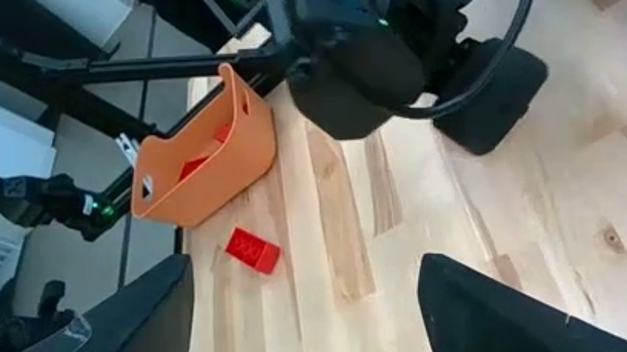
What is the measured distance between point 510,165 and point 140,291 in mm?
355

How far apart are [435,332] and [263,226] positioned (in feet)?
1.537

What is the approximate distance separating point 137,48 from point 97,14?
0.651 m

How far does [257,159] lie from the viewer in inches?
22.52

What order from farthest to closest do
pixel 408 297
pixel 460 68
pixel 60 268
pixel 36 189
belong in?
pixel 60 268
pixel 36 189
pixel 408 297
pixel 460 68

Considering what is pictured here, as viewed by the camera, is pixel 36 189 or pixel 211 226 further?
pixel 36 189

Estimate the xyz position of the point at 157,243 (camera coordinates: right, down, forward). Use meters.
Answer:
(-0.801, 0.346, 2.491)

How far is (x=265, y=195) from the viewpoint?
0.583 m

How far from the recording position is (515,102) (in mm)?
288

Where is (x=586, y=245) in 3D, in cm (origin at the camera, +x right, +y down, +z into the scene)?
(17.2, 4.4, 33.0)

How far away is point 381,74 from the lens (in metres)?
0.246

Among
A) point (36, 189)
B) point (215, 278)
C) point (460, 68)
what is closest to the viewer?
point (460, 68)

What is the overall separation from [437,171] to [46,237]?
404.2cm

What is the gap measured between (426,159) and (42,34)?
468.7cm

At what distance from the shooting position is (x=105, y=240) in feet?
9.790

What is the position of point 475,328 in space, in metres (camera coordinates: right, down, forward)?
(0.027, 0.026, 0.086)

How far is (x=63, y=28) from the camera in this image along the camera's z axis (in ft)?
14.335

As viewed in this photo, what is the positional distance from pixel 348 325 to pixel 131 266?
2413mm

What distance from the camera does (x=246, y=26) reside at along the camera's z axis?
284 mm

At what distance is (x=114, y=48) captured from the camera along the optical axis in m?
4.691

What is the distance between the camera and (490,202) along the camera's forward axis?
0.386 meters

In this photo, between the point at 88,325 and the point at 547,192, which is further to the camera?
the point at 547,192

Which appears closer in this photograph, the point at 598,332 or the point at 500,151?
the point at 598,332
